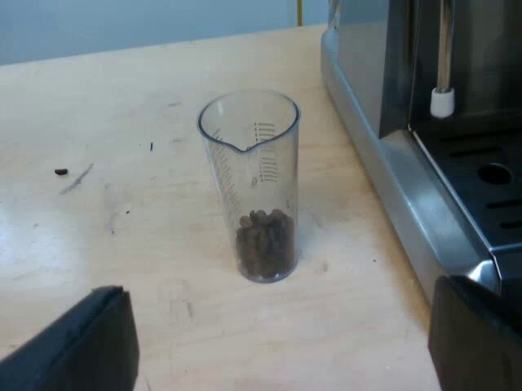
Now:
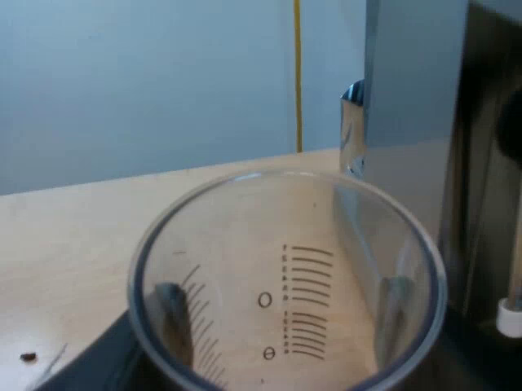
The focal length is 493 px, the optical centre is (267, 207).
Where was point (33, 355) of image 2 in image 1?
[65, 170]
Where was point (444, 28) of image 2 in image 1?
out of view
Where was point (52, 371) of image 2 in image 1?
[82, 181]
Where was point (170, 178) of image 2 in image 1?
[176, 48]
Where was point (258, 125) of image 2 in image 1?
[263, 25]
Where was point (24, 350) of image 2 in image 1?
[57, 167]
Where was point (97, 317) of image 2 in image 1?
[116, 146]
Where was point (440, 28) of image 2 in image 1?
out of view
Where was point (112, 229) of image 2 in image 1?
[126, 86]
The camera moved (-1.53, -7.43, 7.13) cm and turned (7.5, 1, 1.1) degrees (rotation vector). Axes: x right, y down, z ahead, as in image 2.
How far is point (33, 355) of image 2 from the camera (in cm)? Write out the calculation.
In image 1: (65, 170)
Lens distortion: small
With the camera's turn undone = (65, 170) rotated by (-7.5, -1, -1.1) degrees = (55, 239)
Disparity in y = 239 - 355 = -116 px
Pixels from centre = 239 - 207 = 32 px
Depth = (focal length × move down - pixels from centre × move ahead) / disparity = (493 × (-7.43) - 32 × 7.13) / (-116) = (-3662.99 - 228.16) / (-116) = -3891.15 / (-116) = 33.5 cm
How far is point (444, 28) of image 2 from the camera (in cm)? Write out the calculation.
In image 1: out of view, so can't triangulate
Estimated depth ≈ 19.8 cm
